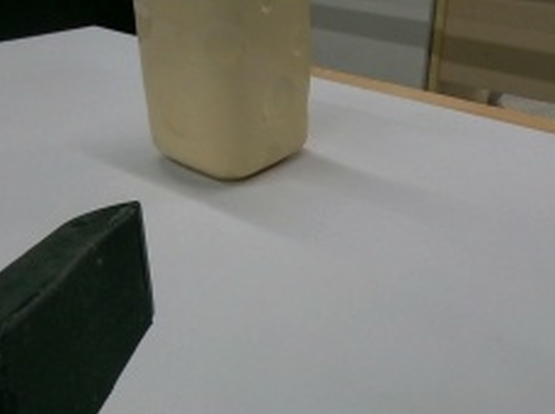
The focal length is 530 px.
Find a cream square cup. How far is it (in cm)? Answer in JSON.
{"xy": [224, 32], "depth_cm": 26.8}
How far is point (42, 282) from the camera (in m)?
0.07
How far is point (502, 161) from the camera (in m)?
0.36
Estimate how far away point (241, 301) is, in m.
0.22
